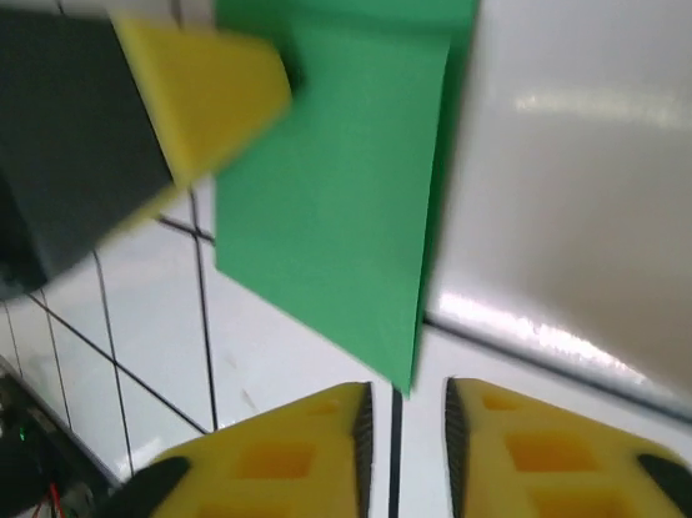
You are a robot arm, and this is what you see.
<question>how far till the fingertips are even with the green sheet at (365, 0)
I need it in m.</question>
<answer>around 0.06m</answer>
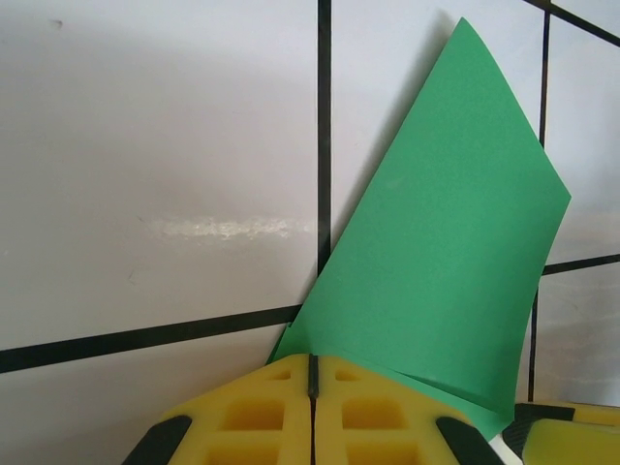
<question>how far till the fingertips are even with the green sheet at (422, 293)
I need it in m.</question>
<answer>around 0.03m</answer>
